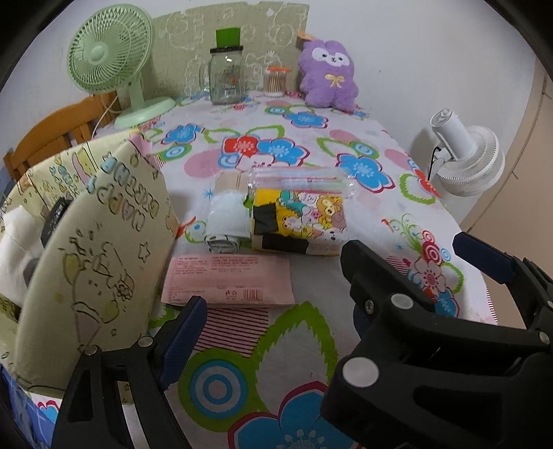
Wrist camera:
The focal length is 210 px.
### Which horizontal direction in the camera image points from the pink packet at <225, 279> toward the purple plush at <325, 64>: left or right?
right

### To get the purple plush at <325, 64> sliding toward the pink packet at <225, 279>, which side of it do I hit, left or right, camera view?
right

